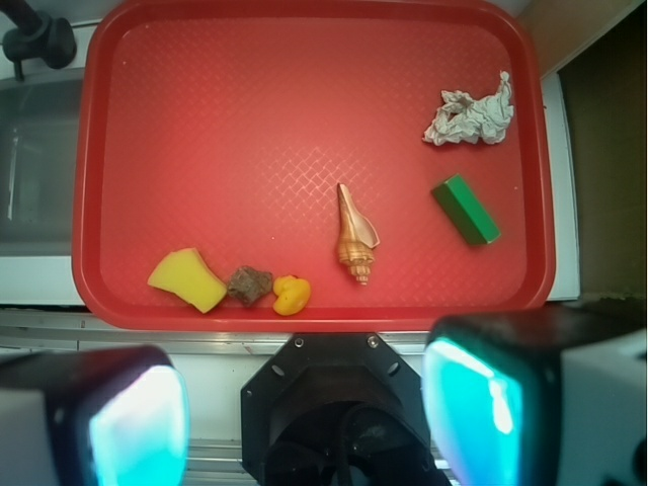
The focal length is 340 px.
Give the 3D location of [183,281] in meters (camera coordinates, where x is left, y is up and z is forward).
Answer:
(0.098, -0.027, 0.262)

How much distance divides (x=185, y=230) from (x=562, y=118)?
14.15 inches

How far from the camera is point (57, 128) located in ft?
0.948

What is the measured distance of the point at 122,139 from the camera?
0.286 metres

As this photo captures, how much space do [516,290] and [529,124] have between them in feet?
0.480

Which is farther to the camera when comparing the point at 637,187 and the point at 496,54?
the point at 496,54

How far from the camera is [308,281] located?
281 mm

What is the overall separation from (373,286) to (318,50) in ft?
0.703

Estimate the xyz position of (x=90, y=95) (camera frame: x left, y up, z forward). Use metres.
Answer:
(0.187, 0.131, 0.273)

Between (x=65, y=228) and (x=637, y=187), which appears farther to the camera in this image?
(x=65, y=228)

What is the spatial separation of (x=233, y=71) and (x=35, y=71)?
7.75 inches

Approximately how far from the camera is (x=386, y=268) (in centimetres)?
28.2

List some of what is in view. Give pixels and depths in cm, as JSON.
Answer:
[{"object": "yellow sponge", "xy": [187, 278], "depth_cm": 26.2}, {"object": "brown rock", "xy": [248, 285], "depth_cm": 26.8}, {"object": "small yellow toy", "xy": [292, 295], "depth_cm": 26.3}, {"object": "seashell", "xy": [355, 238], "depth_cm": 25.9}, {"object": "green block", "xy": [465, 209], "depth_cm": 25.6}, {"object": "red tray", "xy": [305, 120], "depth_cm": 28.8}]

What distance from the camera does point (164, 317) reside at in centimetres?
26.3

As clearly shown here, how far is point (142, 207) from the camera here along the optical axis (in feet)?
0.927

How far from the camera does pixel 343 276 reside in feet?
0.924

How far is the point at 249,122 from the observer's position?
0.288 m

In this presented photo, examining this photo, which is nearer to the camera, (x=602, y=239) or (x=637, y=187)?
(x=637, y=187)
